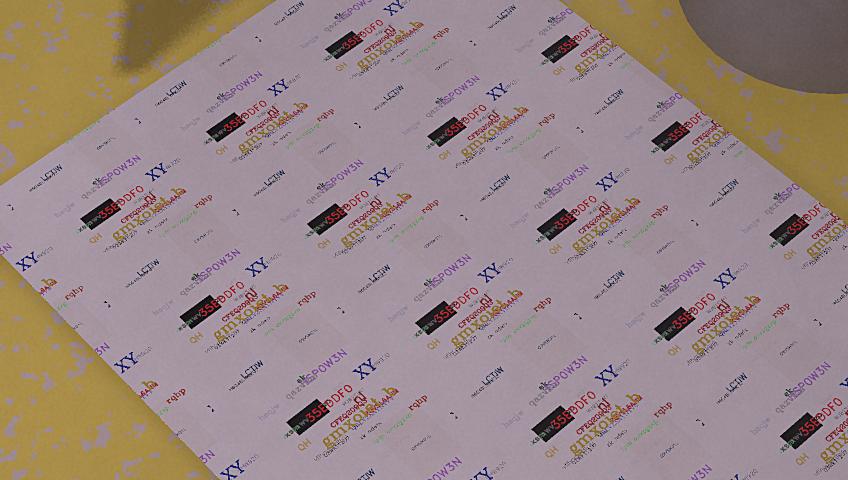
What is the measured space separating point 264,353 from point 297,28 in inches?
5.36

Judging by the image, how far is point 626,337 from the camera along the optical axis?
66.1 centimetres

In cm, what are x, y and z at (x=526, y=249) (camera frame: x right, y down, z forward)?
(3.3, 0.3, 68.2)

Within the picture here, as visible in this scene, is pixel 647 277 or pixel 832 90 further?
pixel 832 90

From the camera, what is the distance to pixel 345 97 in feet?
2.367

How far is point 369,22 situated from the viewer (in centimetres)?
74.1

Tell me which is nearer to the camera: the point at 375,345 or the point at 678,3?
the point at 375,345

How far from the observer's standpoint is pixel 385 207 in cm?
69.3

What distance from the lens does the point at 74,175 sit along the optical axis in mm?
705

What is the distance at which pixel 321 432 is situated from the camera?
25.36 inches

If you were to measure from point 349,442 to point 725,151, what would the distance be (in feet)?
0.544

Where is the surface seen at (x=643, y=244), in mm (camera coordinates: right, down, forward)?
(72, 1, 681)

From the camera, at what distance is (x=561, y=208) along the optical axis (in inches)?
27.20

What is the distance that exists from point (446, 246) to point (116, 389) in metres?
0.116

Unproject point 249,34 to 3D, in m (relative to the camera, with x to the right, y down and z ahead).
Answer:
(-0.062, -0.073, 0.740)

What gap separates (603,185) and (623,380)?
76 mm

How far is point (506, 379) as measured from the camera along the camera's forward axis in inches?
25.71

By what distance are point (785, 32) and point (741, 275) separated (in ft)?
0.285

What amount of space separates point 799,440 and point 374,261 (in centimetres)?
14.8

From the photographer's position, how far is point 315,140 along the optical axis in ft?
2.332
